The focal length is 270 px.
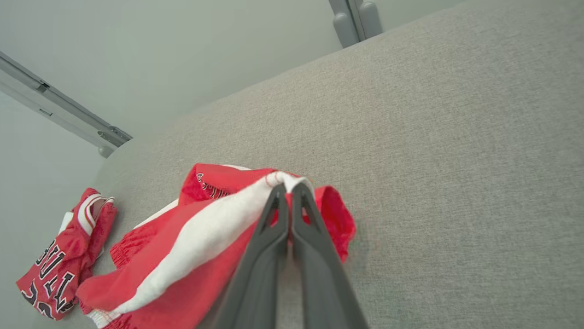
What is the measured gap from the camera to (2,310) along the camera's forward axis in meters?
0.630

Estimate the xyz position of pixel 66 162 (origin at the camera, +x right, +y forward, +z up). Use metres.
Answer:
(-0.766, 0.868, 0.008)

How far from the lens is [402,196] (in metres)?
0.240

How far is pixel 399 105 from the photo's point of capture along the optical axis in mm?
291

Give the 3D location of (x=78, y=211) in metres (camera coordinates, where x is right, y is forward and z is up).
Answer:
(-0.321, 0.384, -0.071)

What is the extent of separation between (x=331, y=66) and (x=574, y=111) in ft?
0.875

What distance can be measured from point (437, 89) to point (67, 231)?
528 millimetres

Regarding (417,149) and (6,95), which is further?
(6,95)

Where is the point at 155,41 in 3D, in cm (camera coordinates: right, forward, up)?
(-39.8, 77.0, 35.8)

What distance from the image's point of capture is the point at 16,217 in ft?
2.328

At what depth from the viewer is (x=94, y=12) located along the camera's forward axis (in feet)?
2.287

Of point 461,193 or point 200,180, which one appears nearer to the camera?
point 461,193

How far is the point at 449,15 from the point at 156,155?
499 mm

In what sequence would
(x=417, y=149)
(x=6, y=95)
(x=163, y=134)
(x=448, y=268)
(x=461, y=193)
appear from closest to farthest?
1. (x=448, y=268)
2. (x=461, y=193)
3. (x=417, y=149)
4. (x=163, y=134)
5. (x=6, y=95)

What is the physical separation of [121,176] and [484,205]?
0.578 metres

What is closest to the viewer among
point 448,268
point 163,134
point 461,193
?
point 448,268

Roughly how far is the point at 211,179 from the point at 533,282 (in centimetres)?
26.6

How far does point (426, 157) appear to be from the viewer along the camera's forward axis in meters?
0.248

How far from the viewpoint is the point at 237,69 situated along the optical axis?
84.2 centimetres

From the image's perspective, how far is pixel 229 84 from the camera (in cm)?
89.0

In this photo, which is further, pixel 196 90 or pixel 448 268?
pixel 196 90

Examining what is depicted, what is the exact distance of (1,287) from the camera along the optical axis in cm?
64.1

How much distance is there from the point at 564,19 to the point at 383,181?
0.240m
